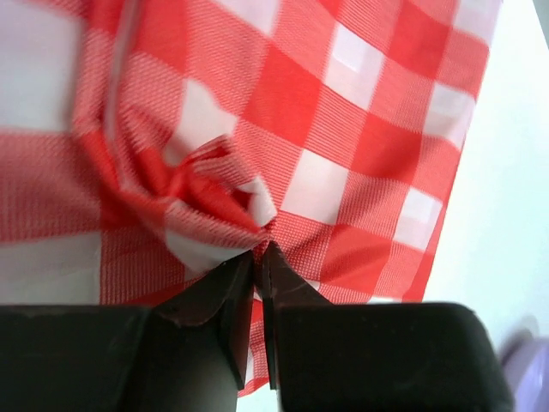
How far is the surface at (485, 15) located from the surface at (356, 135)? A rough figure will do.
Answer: Approximately 12 centimetres.
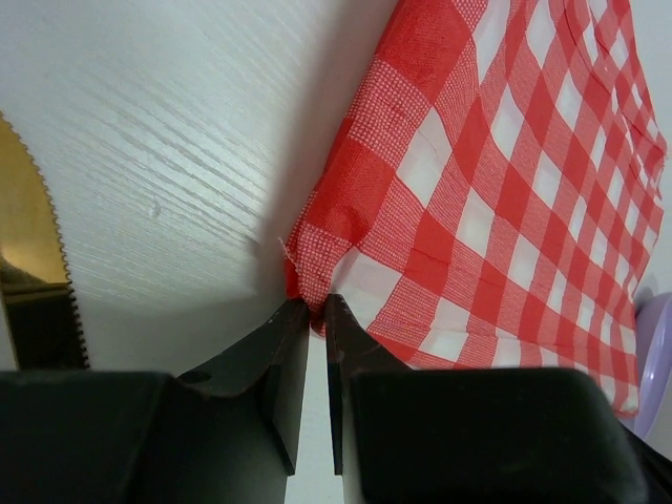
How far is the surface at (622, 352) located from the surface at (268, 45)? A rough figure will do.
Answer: Approximately 46 centimetres.
